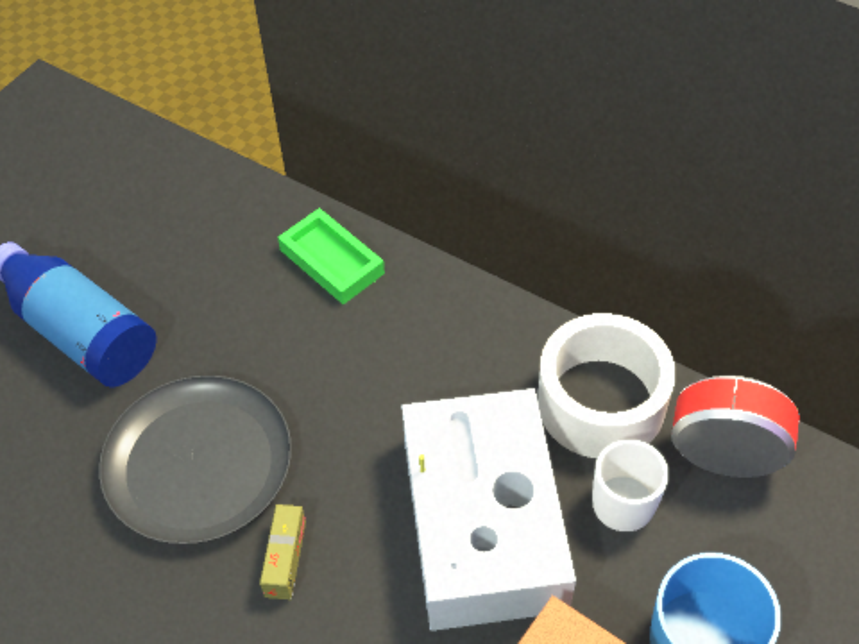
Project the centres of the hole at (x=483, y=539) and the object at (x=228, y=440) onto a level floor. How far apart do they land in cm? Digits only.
22
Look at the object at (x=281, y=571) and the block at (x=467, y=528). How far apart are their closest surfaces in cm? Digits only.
8
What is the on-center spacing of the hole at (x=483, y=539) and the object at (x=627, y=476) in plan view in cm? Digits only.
11
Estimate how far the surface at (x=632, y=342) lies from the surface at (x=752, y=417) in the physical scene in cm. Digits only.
12
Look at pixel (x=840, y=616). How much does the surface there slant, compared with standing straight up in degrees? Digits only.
90
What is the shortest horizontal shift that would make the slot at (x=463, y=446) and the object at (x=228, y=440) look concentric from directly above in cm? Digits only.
19
